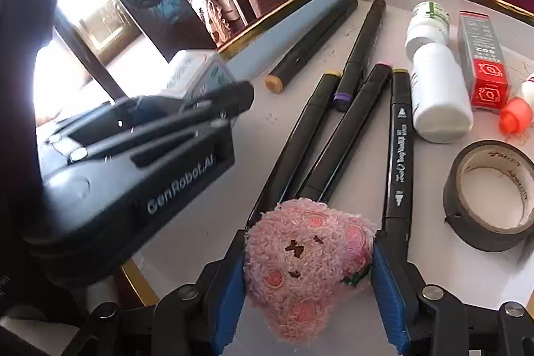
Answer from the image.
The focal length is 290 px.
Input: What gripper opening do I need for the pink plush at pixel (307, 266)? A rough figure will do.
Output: Around 0.05 m across.
